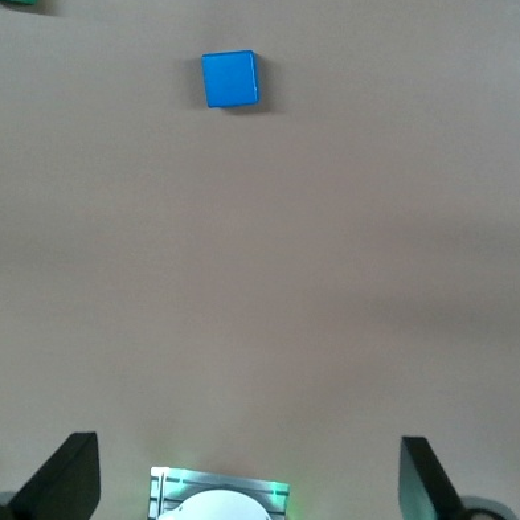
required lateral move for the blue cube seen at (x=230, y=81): left
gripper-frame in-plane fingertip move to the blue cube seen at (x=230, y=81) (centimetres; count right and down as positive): (-4.1, -19.2)
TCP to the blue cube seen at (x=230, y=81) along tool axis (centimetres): 34.8
